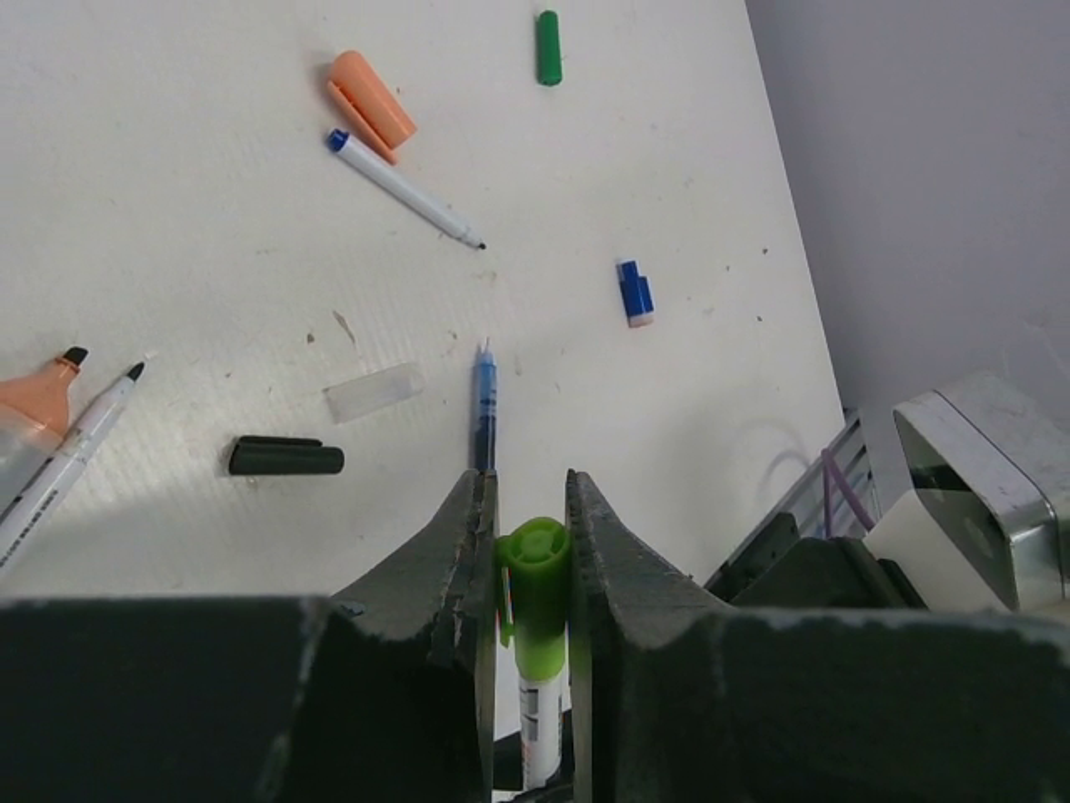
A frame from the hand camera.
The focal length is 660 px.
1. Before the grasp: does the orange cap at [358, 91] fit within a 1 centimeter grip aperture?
nope
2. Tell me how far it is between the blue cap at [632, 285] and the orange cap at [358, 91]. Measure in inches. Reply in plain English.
Going straight from the blue cap at [632, 285] to the orange cap at [358, 91] covers 7.7 inches.
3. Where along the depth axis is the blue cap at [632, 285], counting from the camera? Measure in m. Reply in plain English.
In this image, the depth of the blue cap at [632, 285] is roughly 0.400 meters.
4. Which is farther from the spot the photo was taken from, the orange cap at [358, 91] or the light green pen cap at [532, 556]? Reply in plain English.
Given the orange cap at [358, 91] and the light green pen cap at [532, 556], the farther one from the lens is the orange cap.
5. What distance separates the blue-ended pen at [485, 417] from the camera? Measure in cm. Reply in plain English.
The camera sees the blue-ended pen at [485, 417] at a depth of 31.2 centimeters.
